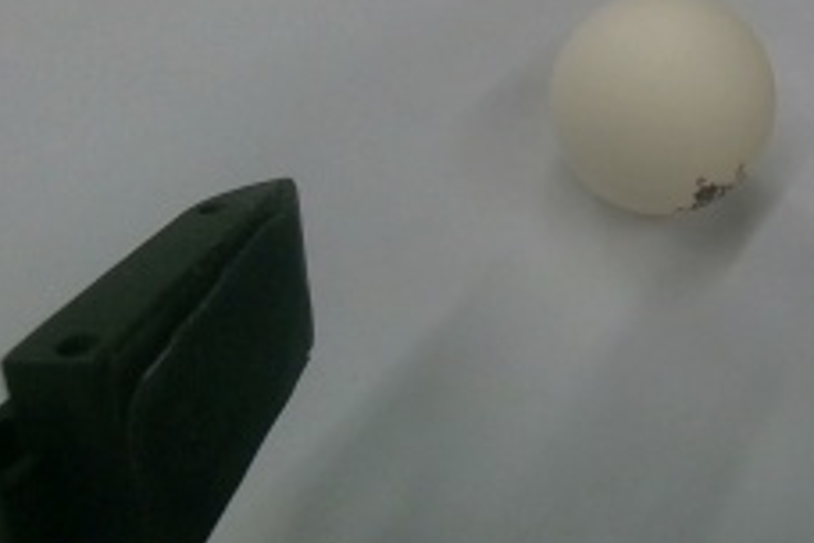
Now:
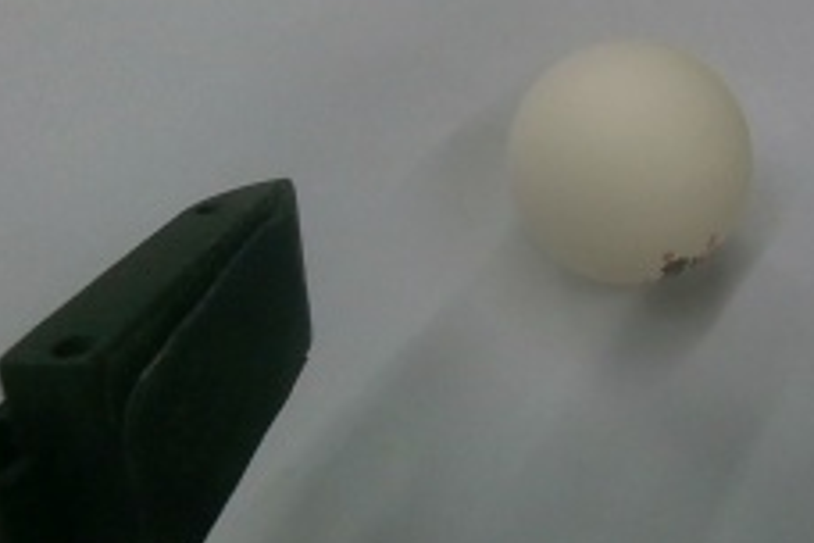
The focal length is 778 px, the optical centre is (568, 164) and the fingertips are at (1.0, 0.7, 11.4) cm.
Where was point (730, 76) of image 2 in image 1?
[755, 26]
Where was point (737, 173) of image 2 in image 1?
[764, 113]
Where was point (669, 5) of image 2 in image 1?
out of view
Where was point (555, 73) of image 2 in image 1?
[594, 19]
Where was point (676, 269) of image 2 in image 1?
[707, 197]
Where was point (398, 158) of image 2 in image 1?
[437, 115]
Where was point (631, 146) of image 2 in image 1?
[668, 81]
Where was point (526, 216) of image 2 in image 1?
[567, 154]
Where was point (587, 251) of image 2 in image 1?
[624, 185]
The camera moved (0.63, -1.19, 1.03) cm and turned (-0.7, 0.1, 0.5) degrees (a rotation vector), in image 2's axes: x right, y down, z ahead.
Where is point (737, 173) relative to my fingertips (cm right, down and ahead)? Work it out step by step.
Match in image 1: (764, 113)
Lens distortion: small
Corrected for the turn = (764, 113) rotated by (0.7, -0.1, -0.5) degrees = (762, 102)
Shift in y = 102 − 173 = -71 px
Pixels from centre = 102 − 164 = -62 px
Depth = (focal length × move down − pixels from centre × move ahead) / shift = (778 × (-1.19) − (-62) × 1.03) / (-71) = (-925.82 − (-63.86)) / (-71) = -861.96 / (-71) = 12.1 cm
Right of the camera = (x − centre x) × depth / focal length = (737 − 568) × 12.1 / 778 = 2.6 cm
Down from the camera = (y − centre y) × depth / focal length = (173 − 164) × 12.1 / 778 = 0.1 cm
From the fingertips = (right, down, depth) − fingertips = (2.6, 0.1, 12.1) − (1.0, 0.7, 11.4) = (1.6, -0.6, 0.7) cm
Between the fingers? maybe
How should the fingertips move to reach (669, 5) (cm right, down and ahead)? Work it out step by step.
Match in image 1: out of view, so can't triangulate
Estimated depth ≈ 18.6 cm
Right of the camera = (x − centre x) × depth / focal length = (669 − 568) × 18.6 / 778 = 2.4 cm
Down from the camera = (y − centre y) × depth / focal length = (5 − 164) × 18.6 / 778 = -3.8 cm
From the fingertips = (right, down, depth) − fingertips = (2.4, -3.8, 18.6) − (1.0, 0.7, 11.4) = (1.4, -4.5, 7.2) cm
Between the fingers? no
